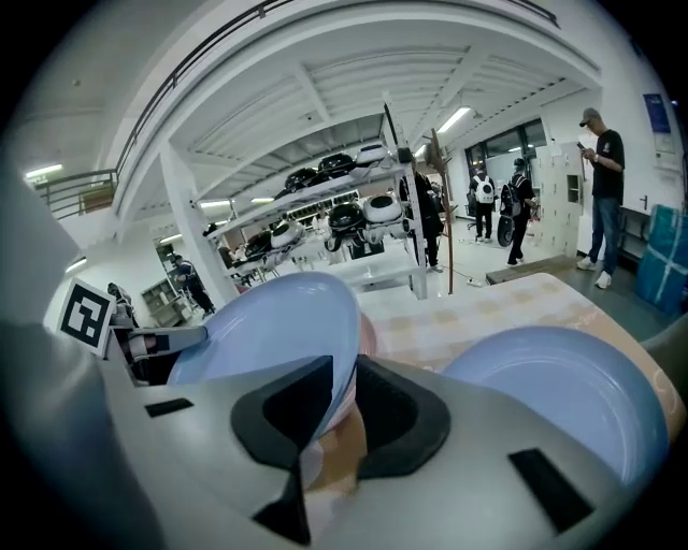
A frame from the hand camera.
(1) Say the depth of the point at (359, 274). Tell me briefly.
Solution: The point at (359, 274) sits about 1441 mm away.
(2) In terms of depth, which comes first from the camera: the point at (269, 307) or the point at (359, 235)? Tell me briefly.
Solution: The point at (269, 307) is closest.
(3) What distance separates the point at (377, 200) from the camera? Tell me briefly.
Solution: It's 1190 mm away.
